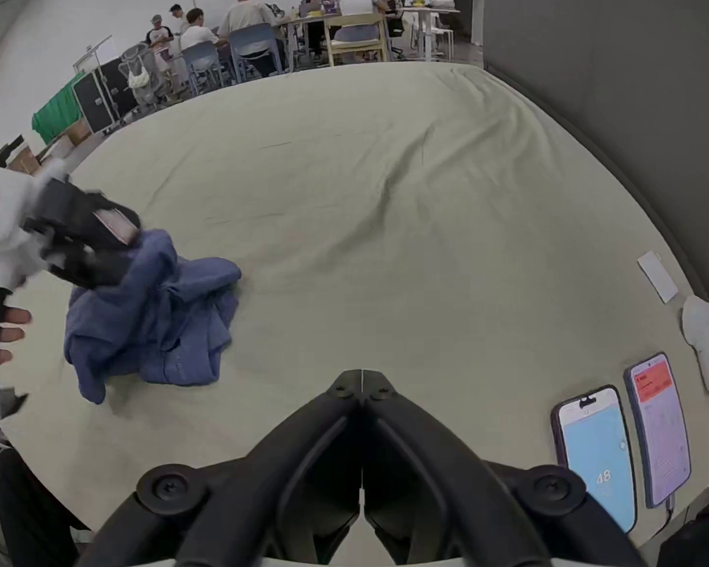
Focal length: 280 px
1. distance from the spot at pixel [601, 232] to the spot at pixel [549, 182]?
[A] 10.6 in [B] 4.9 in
[B] 4.9 in
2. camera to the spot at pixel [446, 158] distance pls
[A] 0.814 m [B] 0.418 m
[B] 0.418 m
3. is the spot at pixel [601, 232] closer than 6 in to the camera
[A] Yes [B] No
[B] No
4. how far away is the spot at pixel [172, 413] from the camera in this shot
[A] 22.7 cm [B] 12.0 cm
[A] 22.7 cm
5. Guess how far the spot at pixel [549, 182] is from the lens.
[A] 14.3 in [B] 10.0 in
[A] 14.3 in
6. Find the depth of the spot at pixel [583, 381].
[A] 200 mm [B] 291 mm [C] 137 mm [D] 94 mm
[A] 200 mm
